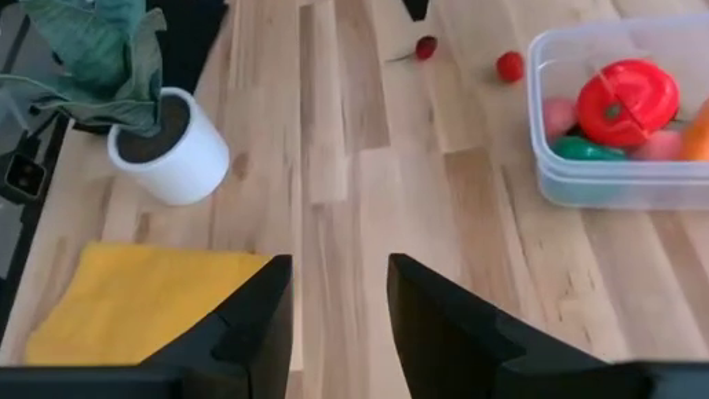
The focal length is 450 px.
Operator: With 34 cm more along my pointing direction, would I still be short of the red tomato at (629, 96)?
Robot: no
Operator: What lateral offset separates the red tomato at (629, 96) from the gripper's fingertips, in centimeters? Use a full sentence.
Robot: Taken left-right from the claw, the red tomato at (629, 96) is located 21.0 cm right.
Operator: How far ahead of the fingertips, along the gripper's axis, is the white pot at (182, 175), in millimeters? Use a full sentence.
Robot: Ignoring sideways offset, the white pot at (182, 175) is ahead of the fingertips along the gripper's axis by 302 mm.
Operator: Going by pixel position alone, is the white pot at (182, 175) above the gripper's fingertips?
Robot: Yes.
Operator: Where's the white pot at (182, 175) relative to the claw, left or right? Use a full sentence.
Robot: To line up with the white pot at (182, 175), the gripper must shift left.
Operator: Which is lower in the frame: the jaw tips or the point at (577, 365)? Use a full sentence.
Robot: In the frame, the point at (577, 365) appears lower than the jaw tips.
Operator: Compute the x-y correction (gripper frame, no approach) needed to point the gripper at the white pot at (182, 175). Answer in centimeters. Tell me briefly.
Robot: The gripper should go 12.5 cm left and 7.3 cm down.
